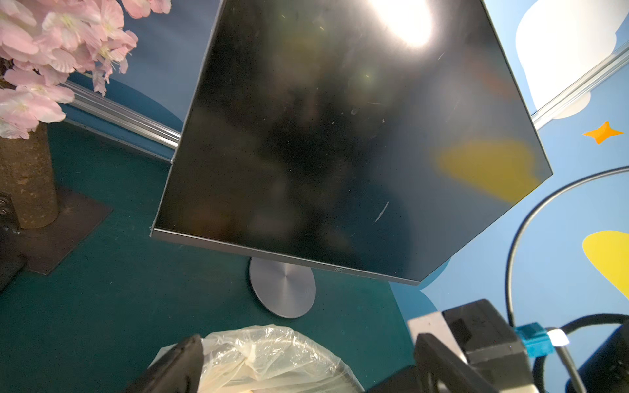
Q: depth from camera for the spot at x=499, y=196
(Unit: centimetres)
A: Roughly 42.1cm
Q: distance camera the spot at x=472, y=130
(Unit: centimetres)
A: Roughly 28.9cm
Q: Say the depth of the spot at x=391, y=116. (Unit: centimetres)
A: Roughly 24.3cm
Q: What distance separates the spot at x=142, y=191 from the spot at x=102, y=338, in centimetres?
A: Roughly 26.5cm
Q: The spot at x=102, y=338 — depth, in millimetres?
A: Roughly 315mm
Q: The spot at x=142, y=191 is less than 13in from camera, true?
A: No
